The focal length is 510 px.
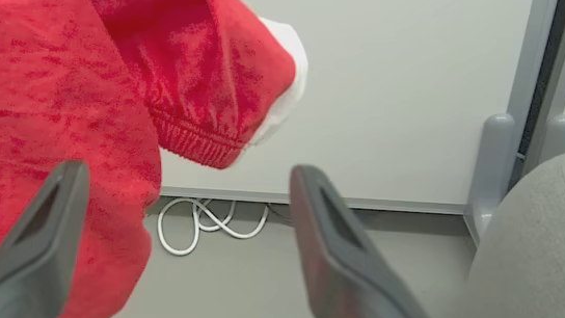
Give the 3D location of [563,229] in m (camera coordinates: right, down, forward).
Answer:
(0.218, 0.055, 0.435)

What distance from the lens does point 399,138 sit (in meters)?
0.817

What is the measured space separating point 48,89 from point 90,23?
0.025 meters

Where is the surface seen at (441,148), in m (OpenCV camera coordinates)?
(0.237, -0.018, 0.820)

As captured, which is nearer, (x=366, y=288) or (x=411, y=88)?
(x=366, y=288)

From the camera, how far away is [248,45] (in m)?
0.172

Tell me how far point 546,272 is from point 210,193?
57.4 cm

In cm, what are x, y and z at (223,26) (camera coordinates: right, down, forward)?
(-1.9, -4.4, 16.4)

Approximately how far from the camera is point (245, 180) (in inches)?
34.45

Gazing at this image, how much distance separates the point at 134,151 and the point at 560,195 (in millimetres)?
419

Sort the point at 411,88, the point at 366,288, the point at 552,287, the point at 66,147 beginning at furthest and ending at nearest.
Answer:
1. the point at 411,88
2. the point at 552,287
3. the point at 66,147
4. the point at 366,288

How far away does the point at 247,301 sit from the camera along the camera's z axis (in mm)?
779

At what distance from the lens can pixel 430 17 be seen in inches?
28.16

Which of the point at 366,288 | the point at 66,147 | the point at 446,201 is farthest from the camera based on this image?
the point at 446,201

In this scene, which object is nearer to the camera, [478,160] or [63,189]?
[63,189]

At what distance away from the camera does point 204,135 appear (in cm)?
17.8

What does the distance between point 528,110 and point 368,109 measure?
0.222 meters

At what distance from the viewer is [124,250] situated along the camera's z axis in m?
0.157

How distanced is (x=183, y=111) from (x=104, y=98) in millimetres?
31

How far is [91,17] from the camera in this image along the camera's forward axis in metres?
0.144

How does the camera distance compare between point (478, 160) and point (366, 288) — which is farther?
point (478, 160)

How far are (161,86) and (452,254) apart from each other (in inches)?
31.93

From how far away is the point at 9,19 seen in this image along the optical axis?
128 millimetres
